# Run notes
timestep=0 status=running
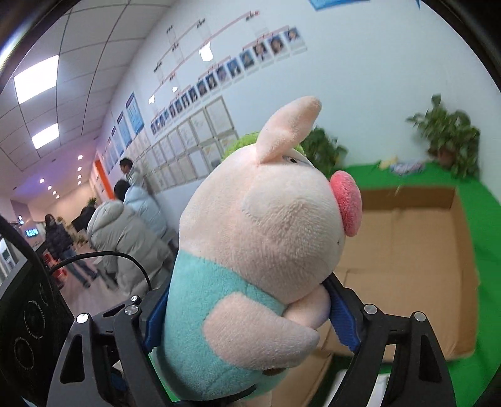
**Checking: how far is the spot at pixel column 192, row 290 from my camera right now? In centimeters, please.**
7.5

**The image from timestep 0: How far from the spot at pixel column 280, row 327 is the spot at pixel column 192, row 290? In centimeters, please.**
4.0

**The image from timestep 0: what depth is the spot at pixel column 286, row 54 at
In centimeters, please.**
100.6

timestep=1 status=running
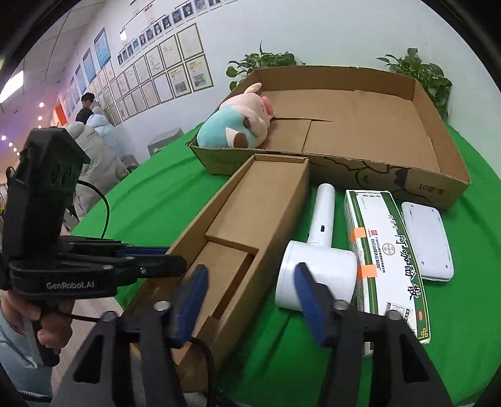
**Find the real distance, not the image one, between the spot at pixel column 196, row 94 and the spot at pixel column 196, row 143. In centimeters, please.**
158.5

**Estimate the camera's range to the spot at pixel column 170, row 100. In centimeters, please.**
162.9

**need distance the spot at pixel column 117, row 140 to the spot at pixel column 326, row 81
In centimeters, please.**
273.9

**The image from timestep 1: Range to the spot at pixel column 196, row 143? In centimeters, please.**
32.6

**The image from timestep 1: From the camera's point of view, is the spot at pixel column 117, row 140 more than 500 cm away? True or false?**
False.

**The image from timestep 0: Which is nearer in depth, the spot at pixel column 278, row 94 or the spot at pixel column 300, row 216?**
spot at pixel column 300, row 216

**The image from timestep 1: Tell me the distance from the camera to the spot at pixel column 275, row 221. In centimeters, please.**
18.6

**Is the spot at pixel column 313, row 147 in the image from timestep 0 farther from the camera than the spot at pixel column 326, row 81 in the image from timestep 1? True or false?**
True.

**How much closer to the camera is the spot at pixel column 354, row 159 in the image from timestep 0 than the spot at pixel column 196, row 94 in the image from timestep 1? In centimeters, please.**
30.1

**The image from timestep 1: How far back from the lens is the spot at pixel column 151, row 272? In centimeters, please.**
12.6

